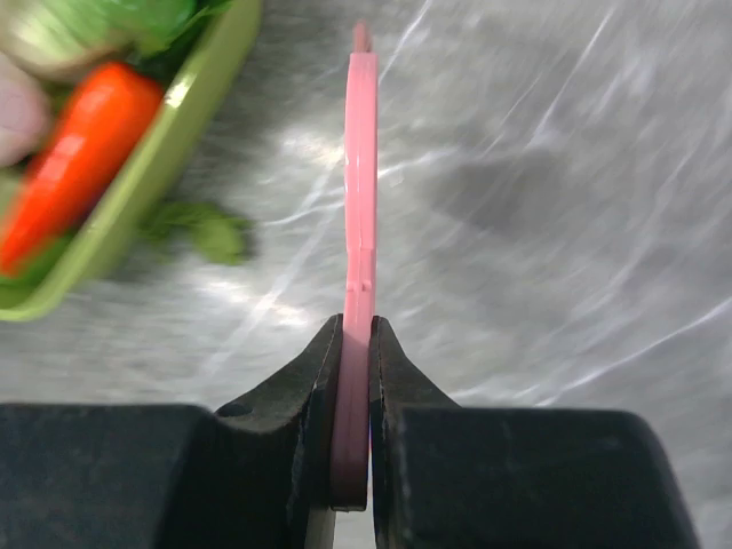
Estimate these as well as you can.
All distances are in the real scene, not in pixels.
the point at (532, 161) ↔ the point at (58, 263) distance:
0.377 m.
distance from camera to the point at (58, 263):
0.361 m.
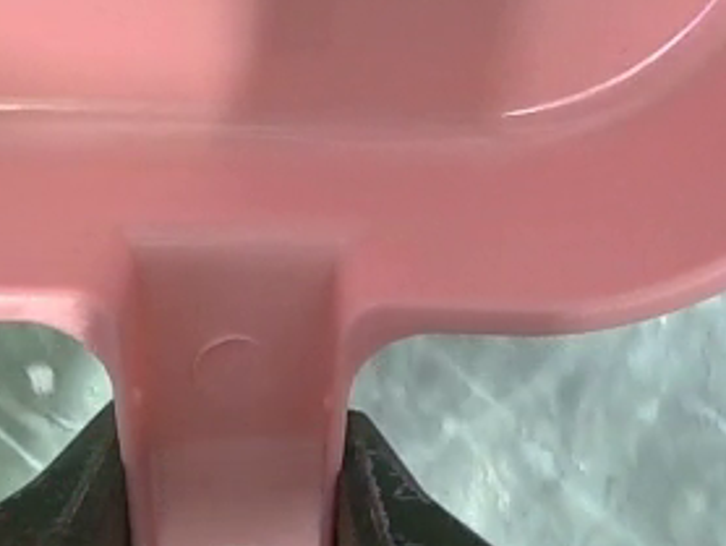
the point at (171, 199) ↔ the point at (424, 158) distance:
0.032 m.
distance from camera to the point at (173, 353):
0.117 m.
